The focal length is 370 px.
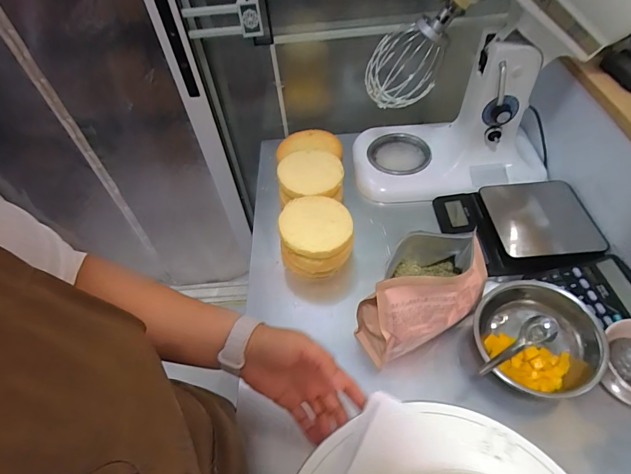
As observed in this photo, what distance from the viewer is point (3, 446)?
161 mm

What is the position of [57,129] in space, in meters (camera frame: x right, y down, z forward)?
(-0.765, -0.320, 1.110)

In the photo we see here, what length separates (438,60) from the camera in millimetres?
622

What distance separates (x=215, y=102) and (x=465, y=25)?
1.984 ft

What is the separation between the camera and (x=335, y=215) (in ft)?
2.104

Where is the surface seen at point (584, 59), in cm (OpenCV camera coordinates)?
(42.1, -27.7, 58.6)

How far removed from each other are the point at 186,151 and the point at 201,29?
0.431m

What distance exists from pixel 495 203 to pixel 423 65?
279 mm

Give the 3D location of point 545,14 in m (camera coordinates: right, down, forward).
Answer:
(0.332, -0.321, 0.541)

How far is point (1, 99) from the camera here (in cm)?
103.8

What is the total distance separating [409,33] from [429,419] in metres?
0.555

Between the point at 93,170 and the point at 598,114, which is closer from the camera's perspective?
the point at 598,114

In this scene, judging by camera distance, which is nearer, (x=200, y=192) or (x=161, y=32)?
(x=161, y=32)

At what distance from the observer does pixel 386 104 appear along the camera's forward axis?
2.285 feet

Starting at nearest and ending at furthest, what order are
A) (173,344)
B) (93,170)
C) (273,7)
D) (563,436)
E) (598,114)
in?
1. (173,344)
2. (563,436)
3. (598,114)
4. (273,7)
5. (93,170)

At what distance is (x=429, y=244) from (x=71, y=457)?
44.9 centimetres

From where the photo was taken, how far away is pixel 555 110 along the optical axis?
0.689 meters

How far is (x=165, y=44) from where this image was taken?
0.823 meters

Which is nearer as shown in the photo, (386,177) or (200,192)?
(386,177)

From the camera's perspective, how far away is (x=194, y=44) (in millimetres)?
840

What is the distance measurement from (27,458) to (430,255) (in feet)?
1.595

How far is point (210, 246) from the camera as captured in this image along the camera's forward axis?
56.16 inches

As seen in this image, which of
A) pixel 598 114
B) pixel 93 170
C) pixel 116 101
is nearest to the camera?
pixel 598 114
